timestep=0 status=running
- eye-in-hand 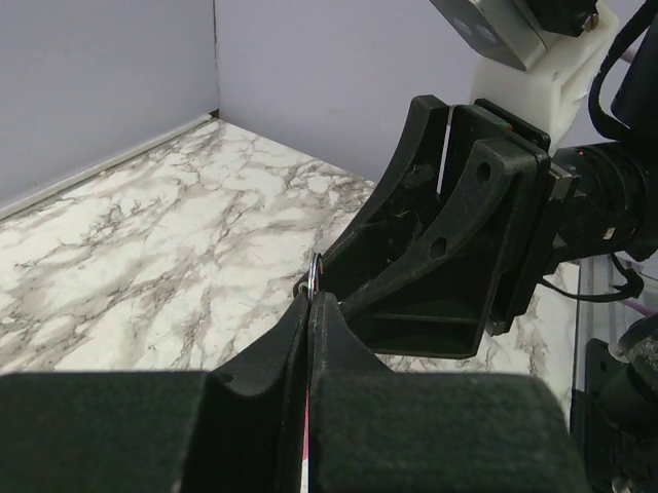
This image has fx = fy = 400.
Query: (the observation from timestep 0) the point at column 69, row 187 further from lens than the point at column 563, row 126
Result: yes
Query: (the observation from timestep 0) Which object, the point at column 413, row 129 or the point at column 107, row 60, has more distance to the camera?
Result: the point at column 107, row 60
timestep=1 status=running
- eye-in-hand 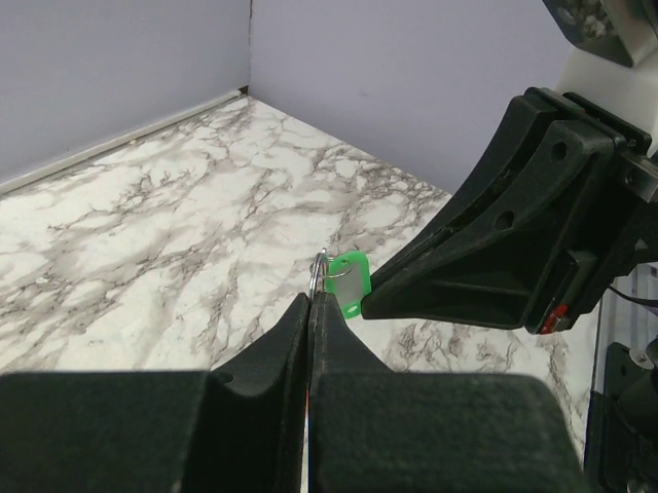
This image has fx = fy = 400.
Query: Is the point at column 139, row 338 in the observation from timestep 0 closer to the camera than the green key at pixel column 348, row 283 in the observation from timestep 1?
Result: no
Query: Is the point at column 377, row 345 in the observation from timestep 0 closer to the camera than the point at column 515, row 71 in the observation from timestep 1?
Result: yes
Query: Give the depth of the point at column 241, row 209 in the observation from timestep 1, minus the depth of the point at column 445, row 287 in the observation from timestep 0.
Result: 0.381 metres
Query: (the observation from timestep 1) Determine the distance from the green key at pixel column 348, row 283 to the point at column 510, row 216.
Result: approx. 0.077 metres
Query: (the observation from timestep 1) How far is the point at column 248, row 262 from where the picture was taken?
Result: approx. 0.495 metres
